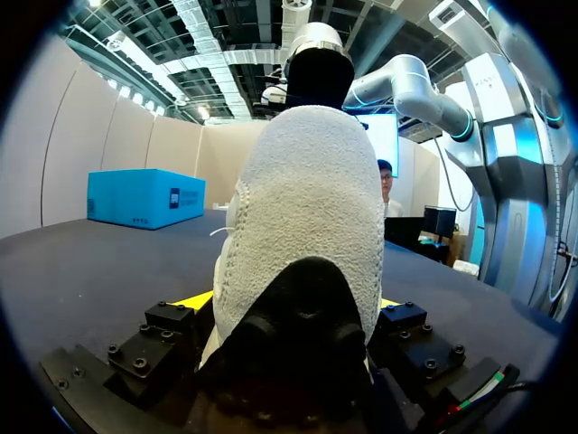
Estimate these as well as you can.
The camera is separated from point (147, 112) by 164.6 cm.
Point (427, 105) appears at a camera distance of 32.2 cm.
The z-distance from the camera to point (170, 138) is 210.1 cm.
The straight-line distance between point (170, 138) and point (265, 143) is 281.4 cm.
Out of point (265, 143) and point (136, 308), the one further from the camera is point (136, 308).
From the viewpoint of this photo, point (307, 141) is 7.3 cm away.
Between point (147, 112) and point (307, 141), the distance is 274.0 cm.
